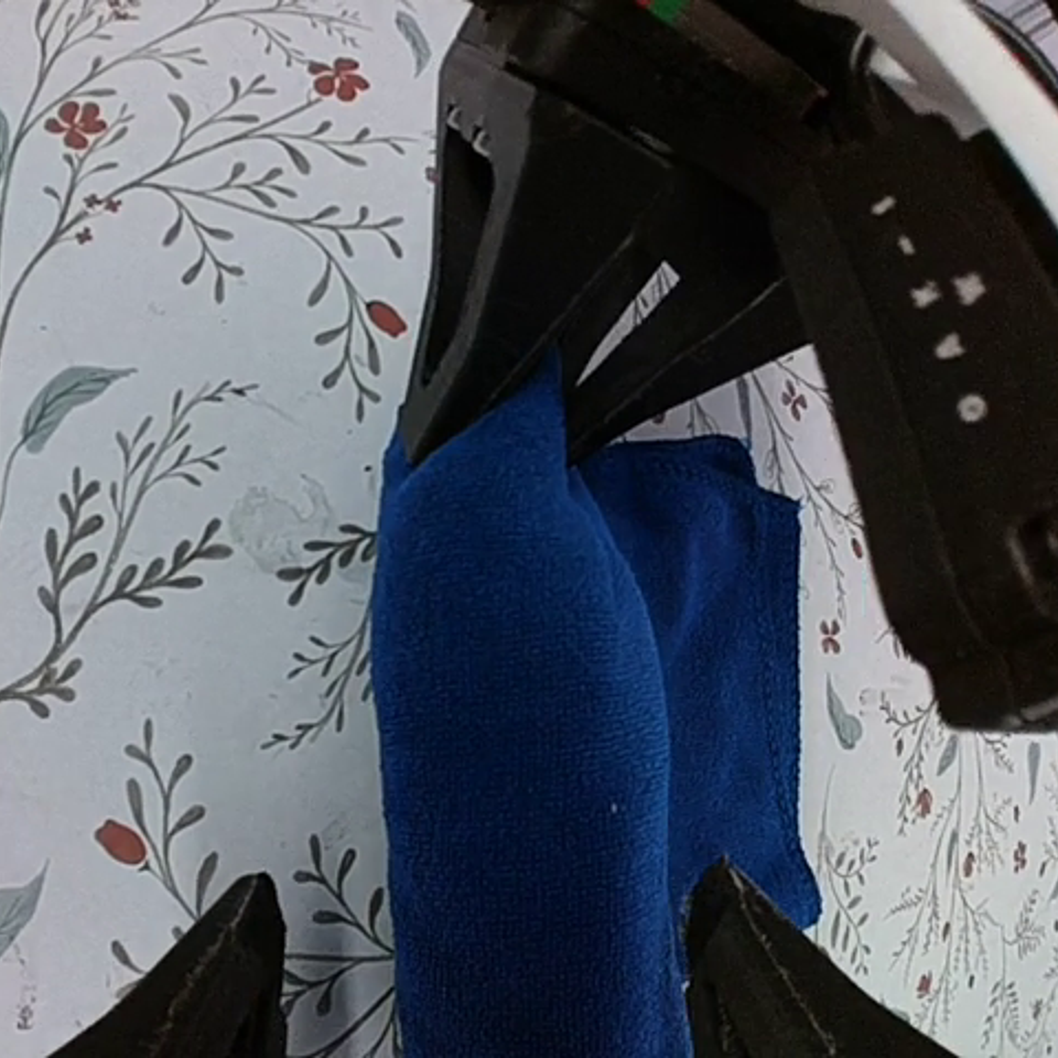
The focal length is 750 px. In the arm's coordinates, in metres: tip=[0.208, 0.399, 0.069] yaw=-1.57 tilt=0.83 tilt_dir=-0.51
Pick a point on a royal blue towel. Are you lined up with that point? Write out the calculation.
Royal blue towel: at (541, 765)
Going straight down, the gripper lands at: (422, 879)
Gap right in the picture ≈ 0.014 m
Gap up in the picture ≈ 0.019 m
Picture right, in the arm's axes = (cos(yaw), sin(yaw)) = (cos(-1.57), sin(-1.57)) = (0.001, -1.000)
Picture up, in the arm's axes = (-sin(yaw), cos(yaw)) = (1.000, 0.001)
Move = gap right × picture right + gap up × picture up = 0.014 × (0.001, -1.000) + 0.019 × (1.000, 0.001) = (0.019, -0.014) m
Goal = tip + move = (0.208, 0.399) + (0.019, -0.014) = (0.227, 0.385) m
Distance to move = √(0.019² + (-0.014)²) = 0.024 m
Lined up (within 0.02 m)? 0.024 ≥ 0.02, so no
